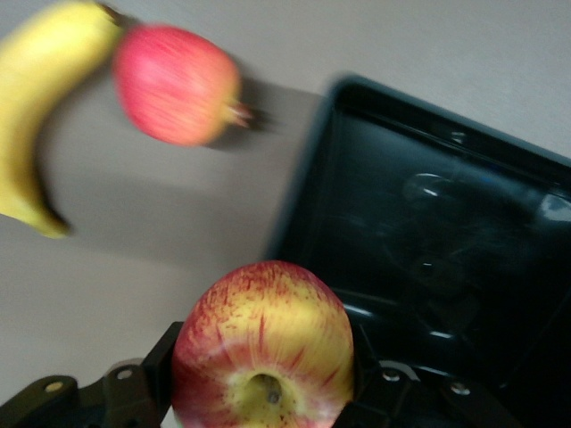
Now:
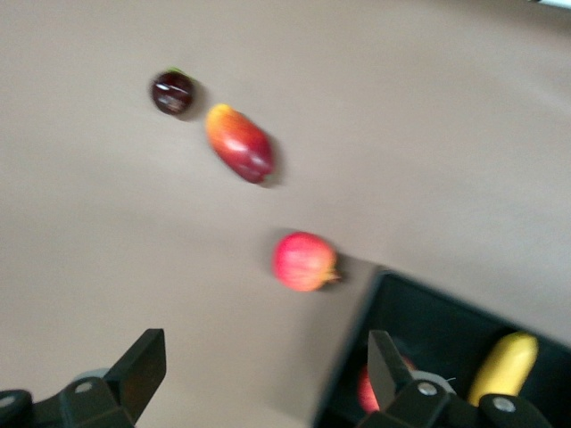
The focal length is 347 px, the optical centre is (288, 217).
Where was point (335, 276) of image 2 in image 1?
[243, 115]
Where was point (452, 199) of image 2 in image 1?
out of view
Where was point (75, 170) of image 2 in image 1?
out of view
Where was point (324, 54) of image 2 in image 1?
out of view
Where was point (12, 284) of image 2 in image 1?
out of view
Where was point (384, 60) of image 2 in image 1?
out of view
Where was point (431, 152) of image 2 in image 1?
out of view
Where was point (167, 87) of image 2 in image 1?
out of view
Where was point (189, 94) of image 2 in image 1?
out of view
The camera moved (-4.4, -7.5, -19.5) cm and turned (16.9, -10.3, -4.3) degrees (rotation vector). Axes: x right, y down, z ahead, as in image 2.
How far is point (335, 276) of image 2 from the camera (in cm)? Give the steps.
Same point in image 1: (243, 115)
Lens distortion: small
Without the rotation = (243, 115) rotated by (-16.9, 10.3, 4.3) degrees = (310, 220)
Disparity in y = 220 - 276 = -56 px
Pixels from centre = 220 - 217 = 3 px
Depth = (focal length × move down - pixels from centre × move ahead) / disparity = (347 × (-7.5) - 3 × (-19.5)) / (-56) = (-2602.5 - (-58.5)) / (-56) = -2544 / (-56) = 45.4 cm
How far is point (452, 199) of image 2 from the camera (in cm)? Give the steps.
Same point in image 1: out of view, so can't triangulate
Depth ≈ 45.8 cm
